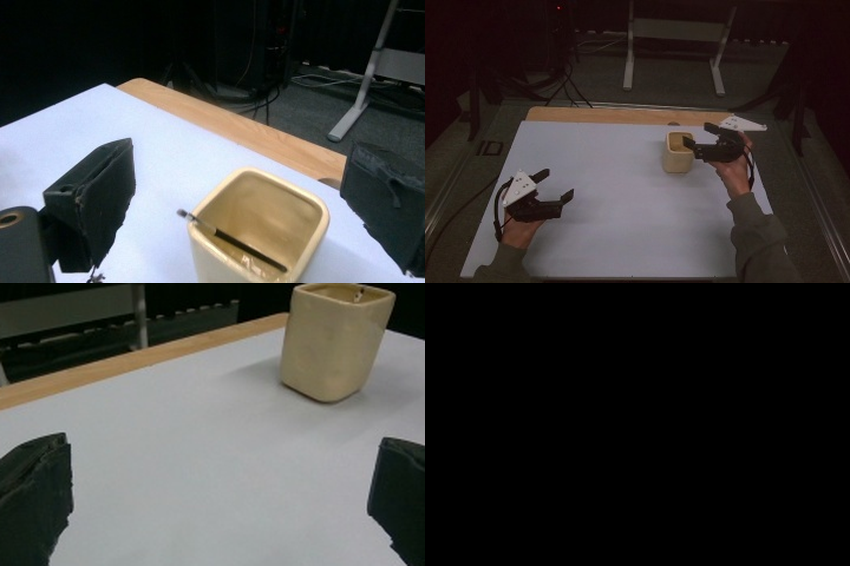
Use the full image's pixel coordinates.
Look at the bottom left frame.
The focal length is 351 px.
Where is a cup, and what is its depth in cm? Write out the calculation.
Location: (335, 340)
Edges: (285, 331), (376, 351)
Apparent size = √((376 − 285)² + (351 − 331)²) = 93 px
Physical size ≈ 9.8 cm
Distance = focal length × physical size ÷ apparent size = 351 × 9.8 ÷ 93 = 37.0 cm
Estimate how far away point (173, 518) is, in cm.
25.7
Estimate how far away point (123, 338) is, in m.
2.190
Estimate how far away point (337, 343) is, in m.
0.344
